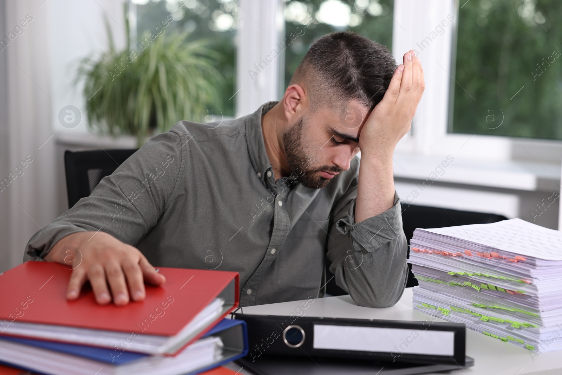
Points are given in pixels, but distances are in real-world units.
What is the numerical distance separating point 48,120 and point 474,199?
2363 mm

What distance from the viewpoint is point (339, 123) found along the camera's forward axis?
3.92 feet

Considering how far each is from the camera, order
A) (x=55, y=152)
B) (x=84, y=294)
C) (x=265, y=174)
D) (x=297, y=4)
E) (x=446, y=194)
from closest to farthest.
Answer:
(x=84, y=294) < (x=265, y=174) < (x=446, y=194) < (x=297, y=4) < (x=55, y=152)

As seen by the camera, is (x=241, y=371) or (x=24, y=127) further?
(x=24, y=127)

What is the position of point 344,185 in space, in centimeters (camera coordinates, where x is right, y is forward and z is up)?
(18, 139, 0)

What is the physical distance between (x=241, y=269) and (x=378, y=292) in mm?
354

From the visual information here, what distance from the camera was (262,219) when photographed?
1217 mm

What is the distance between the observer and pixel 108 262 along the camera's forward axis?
0.70 meters

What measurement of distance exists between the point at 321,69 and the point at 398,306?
61 centimetres

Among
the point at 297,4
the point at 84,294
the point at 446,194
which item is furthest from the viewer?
the point at 297,4

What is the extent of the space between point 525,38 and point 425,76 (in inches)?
15.3

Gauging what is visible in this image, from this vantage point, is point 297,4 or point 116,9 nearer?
point 297,4

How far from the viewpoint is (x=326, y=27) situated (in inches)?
91.7

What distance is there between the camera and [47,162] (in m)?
2.86

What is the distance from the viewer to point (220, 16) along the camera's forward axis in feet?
9.02

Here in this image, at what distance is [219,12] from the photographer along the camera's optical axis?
2.75 m

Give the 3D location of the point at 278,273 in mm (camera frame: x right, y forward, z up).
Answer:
(-6, 1251, -218)

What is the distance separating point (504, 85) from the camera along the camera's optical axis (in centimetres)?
195

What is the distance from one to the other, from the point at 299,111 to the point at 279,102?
4.7 inches

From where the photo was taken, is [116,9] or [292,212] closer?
[292,212]

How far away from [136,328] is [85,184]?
1.03 metres

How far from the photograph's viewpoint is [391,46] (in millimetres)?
2145

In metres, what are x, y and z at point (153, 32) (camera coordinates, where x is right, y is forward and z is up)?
(-0.78, 3.01, 0.95)
